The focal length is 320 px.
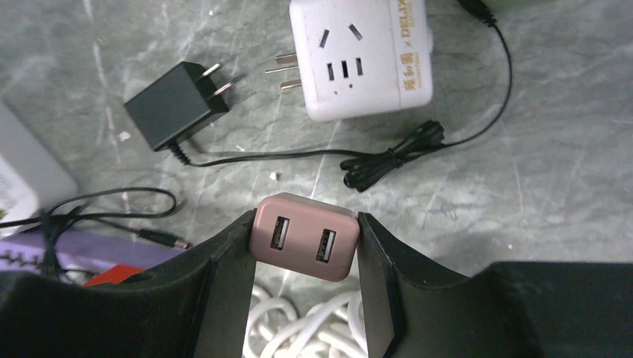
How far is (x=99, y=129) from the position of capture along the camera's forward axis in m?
0.229

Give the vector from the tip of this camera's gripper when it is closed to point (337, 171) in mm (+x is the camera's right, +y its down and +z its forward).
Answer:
(16, -23, 63)

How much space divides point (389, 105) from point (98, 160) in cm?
21.4

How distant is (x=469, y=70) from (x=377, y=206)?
0.099 m

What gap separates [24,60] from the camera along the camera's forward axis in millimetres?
223

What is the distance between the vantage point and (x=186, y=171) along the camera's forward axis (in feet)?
0.745

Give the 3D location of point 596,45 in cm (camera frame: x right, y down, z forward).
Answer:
(15.0, -7.2, 17.5)

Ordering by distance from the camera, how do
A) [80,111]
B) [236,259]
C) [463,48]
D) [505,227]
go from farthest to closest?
[80,111], [505,227], [463,48], [236,259]

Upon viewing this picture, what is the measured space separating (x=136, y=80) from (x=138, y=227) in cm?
10.8

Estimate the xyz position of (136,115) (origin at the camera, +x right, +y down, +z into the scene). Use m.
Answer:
(-0.112, -0.037, 0.194)

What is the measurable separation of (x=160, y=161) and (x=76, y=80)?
7.9 centimetres

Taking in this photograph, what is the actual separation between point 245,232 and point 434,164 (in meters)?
0.133

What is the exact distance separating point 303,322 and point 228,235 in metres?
0.131

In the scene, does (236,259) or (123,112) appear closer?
(236,259)

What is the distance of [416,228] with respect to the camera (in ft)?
0.704

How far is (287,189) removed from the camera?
22.0cm

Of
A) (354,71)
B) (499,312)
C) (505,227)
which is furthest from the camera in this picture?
(505,227)

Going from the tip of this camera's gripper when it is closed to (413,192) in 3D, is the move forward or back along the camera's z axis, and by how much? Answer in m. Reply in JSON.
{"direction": "forward", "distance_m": 0.060}

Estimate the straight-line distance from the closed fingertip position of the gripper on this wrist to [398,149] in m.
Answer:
0.074

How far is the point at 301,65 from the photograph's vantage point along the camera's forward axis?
0.144 metres

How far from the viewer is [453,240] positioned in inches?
8.38

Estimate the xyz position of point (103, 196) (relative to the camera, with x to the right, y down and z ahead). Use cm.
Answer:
(-16.5, 1.4, 24.2)

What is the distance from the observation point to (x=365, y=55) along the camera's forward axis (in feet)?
0.455

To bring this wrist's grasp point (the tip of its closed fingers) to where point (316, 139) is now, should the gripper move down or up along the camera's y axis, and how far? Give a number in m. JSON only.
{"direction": "up", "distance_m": 0.043}

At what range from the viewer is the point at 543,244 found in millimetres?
206

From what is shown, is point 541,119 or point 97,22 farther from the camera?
point 97,22

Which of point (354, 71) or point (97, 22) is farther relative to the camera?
point (97, 22)
